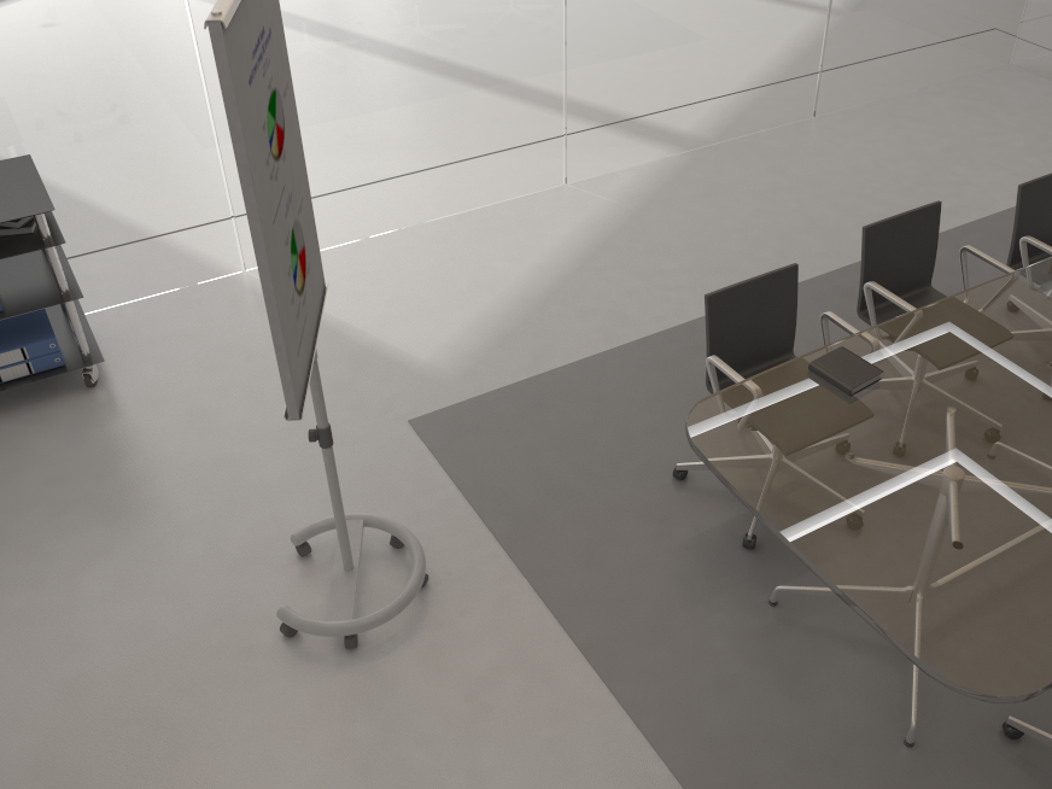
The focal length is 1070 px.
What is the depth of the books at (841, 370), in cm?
352.1
